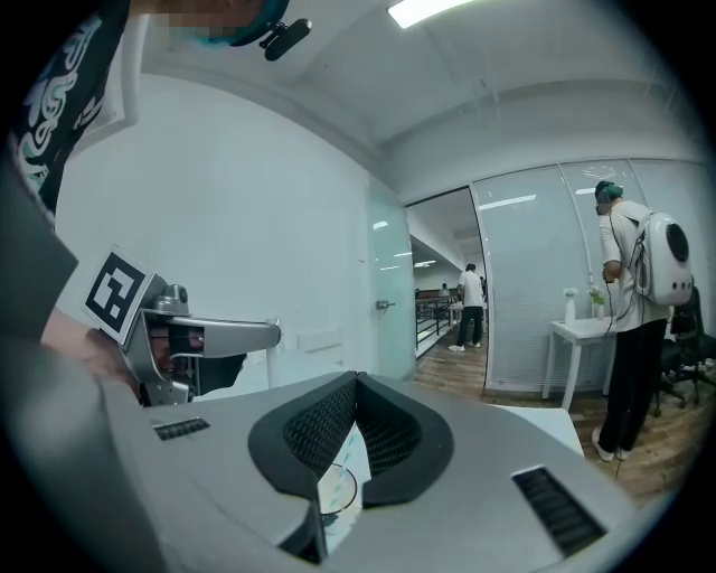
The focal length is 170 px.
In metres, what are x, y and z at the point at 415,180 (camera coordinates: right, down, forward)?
(0.766, -1.423, 1.995)

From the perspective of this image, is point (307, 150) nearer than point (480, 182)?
Yes

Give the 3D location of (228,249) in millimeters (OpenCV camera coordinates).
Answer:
(-652, -189, 718)

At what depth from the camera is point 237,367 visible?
164 millimetres

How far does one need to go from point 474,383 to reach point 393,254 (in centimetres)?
174.9

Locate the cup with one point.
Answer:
(336, 492)

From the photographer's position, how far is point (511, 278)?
4.320ft

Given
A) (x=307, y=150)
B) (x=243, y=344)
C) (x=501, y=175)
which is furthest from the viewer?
(x=501, y=175)

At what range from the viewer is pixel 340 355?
1.181 metres

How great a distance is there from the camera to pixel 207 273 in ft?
2.095

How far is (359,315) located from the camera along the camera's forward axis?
4.525ft

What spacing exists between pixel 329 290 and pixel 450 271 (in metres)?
3.285

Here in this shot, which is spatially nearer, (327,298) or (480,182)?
(327,298)

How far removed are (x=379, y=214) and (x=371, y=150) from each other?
136.1 centimetres

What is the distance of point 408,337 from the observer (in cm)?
184.0

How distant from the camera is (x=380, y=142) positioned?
80.07 inches

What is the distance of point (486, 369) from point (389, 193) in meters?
2.245

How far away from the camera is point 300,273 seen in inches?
40.17
